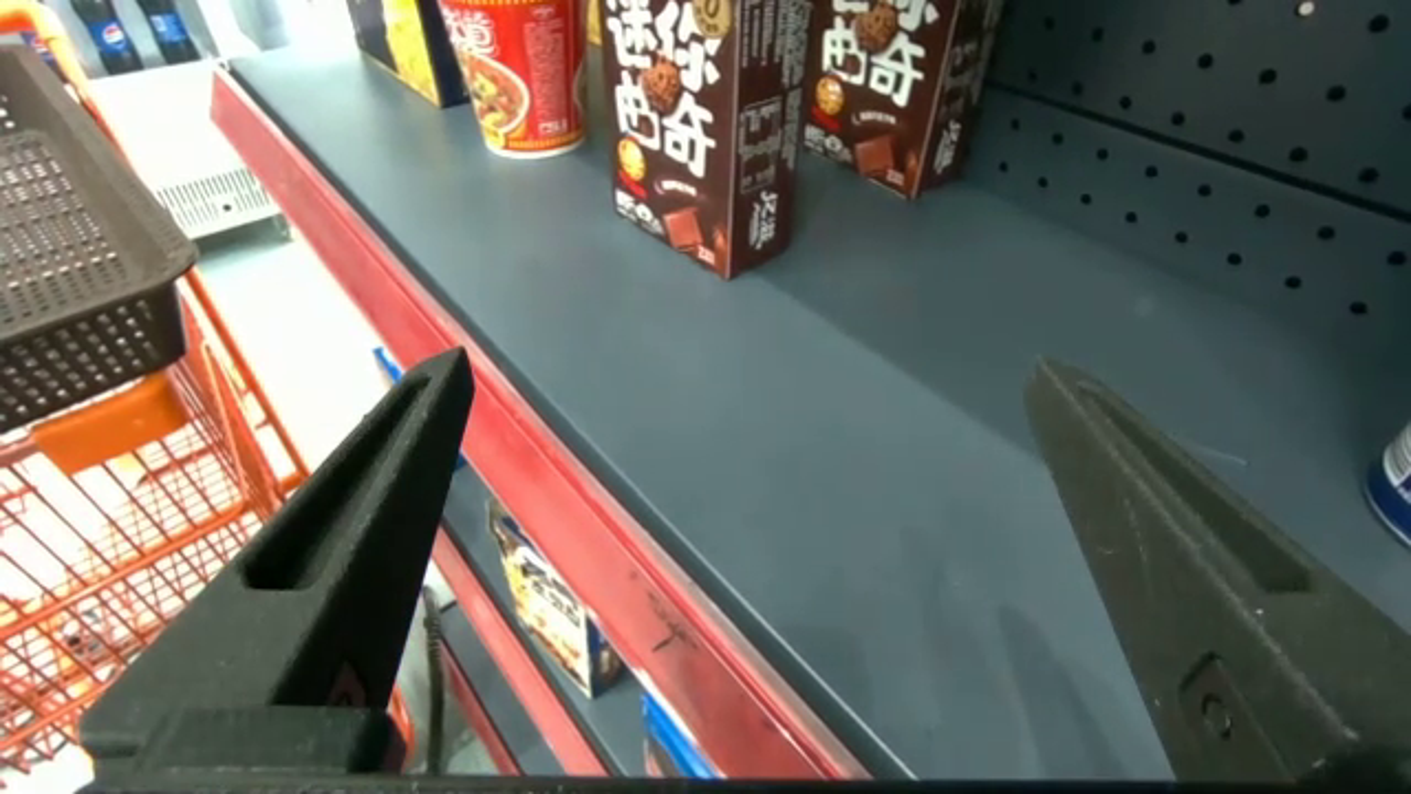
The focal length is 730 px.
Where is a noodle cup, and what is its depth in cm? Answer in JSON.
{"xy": [516, 36], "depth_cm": 38.4}
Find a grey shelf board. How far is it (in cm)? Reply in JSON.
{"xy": [785, 406], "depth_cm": 28.7}
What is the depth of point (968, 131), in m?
0.40
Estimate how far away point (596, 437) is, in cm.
27.5
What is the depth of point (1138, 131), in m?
0.35
